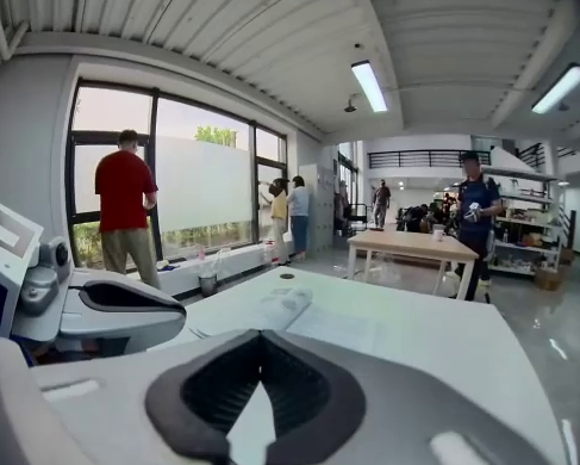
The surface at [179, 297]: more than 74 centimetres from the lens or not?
Yes

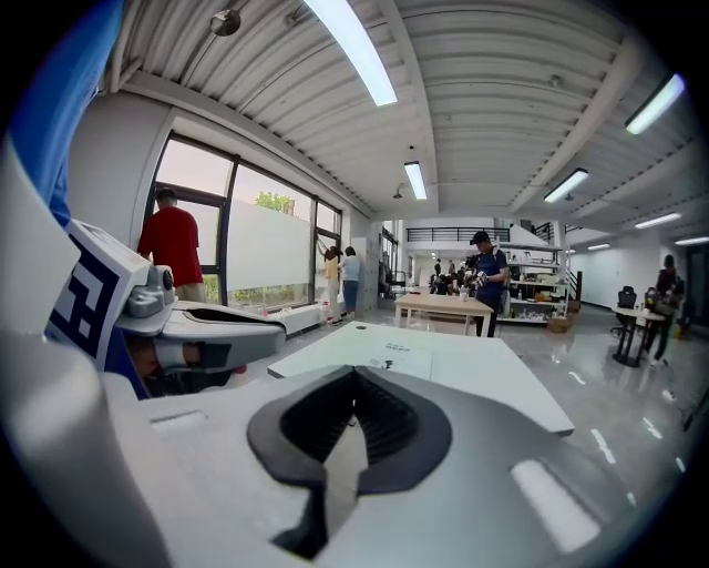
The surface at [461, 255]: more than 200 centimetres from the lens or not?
Yes

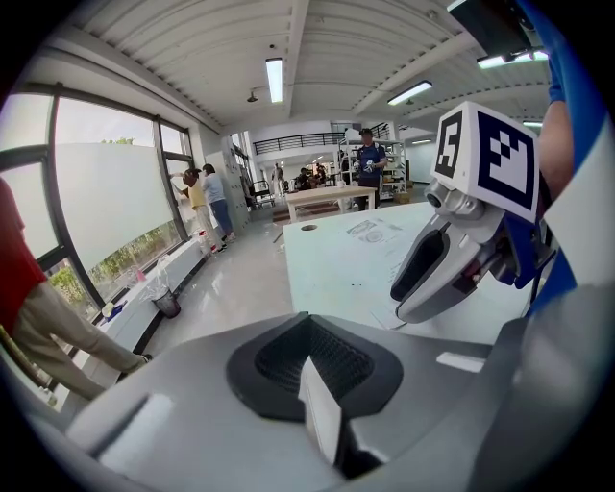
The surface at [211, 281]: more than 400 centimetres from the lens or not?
No

